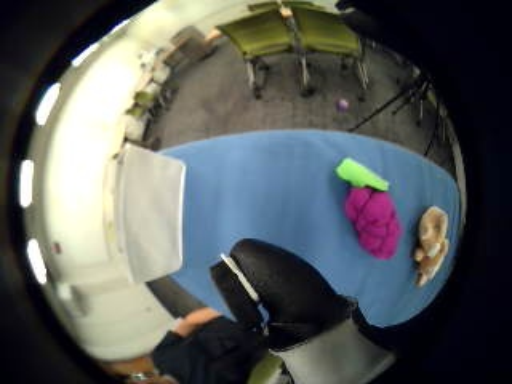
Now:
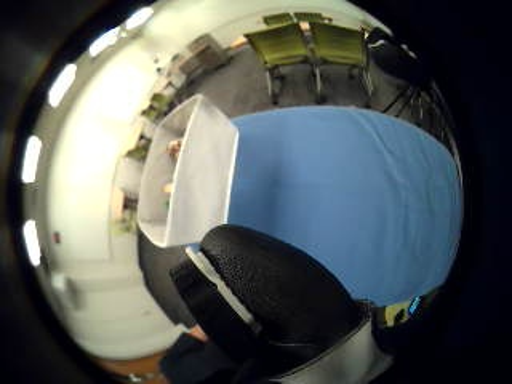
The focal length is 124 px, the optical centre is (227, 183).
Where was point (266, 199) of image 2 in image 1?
[208, 245]
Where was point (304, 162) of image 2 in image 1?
[242, 218]
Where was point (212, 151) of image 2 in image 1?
[152, 204]
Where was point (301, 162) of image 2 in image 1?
[239, 218]
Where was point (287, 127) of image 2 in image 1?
[230, 169]
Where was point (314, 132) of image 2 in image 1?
[258, 181]
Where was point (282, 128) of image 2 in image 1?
[225, 171]
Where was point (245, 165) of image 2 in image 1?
[192, 208]
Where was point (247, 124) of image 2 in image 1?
[194, 158]
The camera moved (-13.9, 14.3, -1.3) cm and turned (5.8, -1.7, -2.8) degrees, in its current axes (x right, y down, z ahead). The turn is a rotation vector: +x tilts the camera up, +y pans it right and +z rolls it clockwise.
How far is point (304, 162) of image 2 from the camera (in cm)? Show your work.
Same point in image 1: (242, 218)
Lens distortion: too large to triangulate
Estimated depth ≈ 24.6 cm
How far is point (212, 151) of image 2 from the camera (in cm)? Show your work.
Same point in image 1: (152, 204)
Lens distortion: too large to triangulate
Estimated depth ≈ 27.9 cm
